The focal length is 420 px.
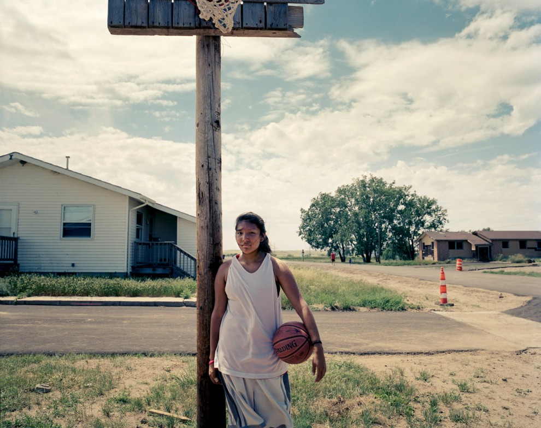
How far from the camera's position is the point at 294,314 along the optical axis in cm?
1097

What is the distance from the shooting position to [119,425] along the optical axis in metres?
4.01

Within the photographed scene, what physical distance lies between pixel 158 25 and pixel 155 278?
1658 cm

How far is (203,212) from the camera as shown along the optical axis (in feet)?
11.5

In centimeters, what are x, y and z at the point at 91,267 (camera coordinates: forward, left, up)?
(1853, 789, -237)

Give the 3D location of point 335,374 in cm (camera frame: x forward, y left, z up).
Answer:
(566, -87, -216)

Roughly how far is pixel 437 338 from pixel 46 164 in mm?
16954

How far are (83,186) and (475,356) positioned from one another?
56.0ft

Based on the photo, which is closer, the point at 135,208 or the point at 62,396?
the point at 62,396

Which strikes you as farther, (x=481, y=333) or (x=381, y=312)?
(x=381, y=312)

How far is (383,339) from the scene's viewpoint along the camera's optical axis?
8.23 meters

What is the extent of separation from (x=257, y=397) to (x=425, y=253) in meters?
67.8

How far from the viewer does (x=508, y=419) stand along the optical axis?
4387 mm

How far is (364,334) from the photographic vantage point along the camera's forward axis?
340 inches

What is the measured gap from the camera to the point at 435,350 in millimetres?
7328

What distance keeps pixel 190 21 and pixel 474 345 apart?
23.8 feet

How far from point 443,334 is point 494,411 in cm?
423

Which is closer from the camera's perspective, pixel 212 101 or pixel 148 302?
pixel 212 101

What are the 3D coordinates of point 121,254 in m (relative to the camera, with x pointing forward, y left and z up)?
(18.62, 6.60, -1.78)

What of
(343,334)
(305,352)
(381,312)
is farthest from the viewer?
(381,312)

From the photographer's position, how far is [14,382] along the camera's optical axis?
5113 mm

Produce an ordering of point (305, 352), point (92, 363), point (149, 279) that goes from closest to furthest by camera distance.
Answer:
point (305, 352), point (92, 363), point (149, 279)

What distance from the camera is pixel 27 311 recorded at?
35.6 ft
